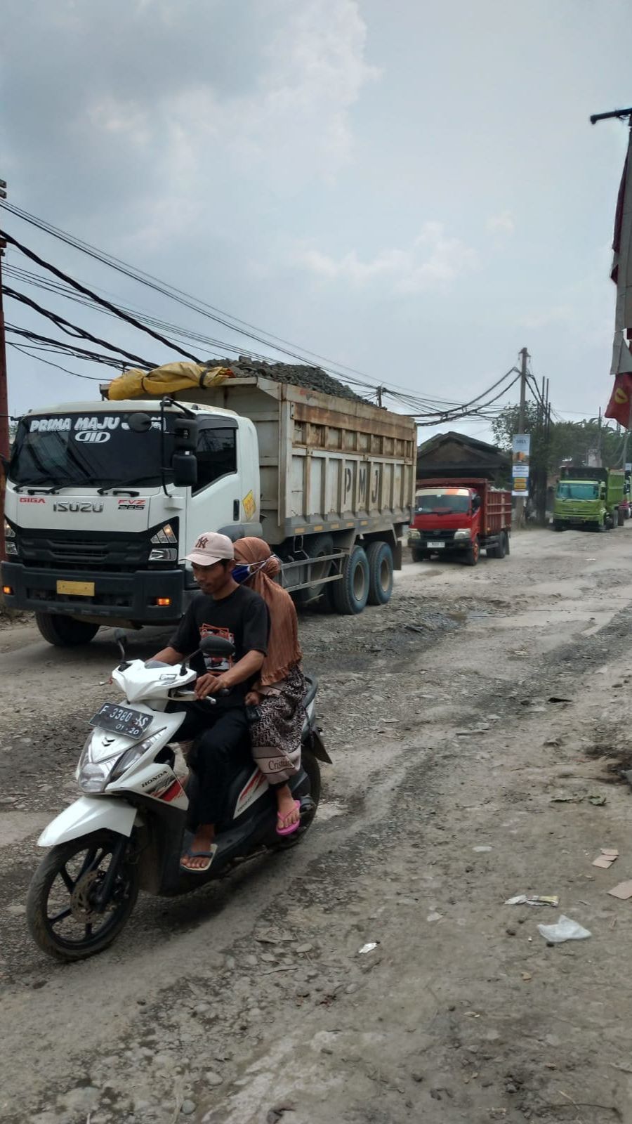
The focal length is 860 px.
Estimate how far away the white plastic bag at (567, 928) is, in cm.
342.8
